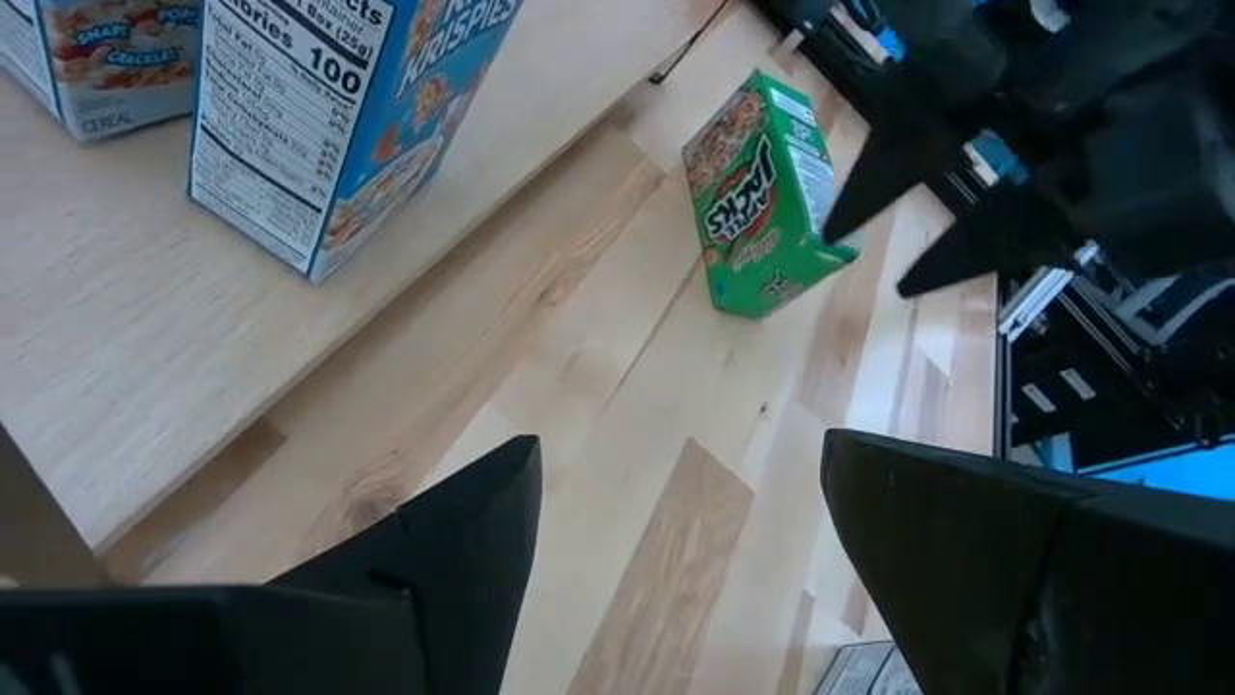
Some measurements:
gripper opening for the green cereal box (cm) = 8.4
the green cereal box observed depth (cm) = 34.2
